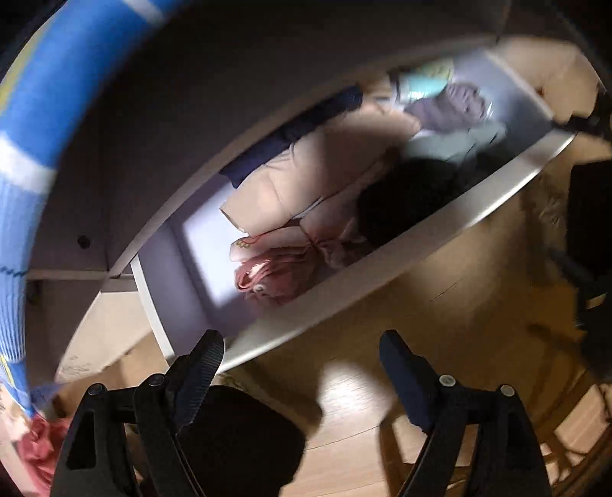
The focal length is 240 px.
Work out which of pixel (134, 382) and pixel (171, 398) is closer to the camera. pixel (171, 398)
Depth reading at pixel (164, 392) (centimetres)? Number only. 6.6
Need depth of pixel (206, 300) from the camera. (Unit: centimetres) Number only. 27.1
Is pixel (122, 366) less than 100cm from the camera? Yep
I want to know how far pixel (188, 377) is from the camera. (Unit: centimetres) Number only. 7.6
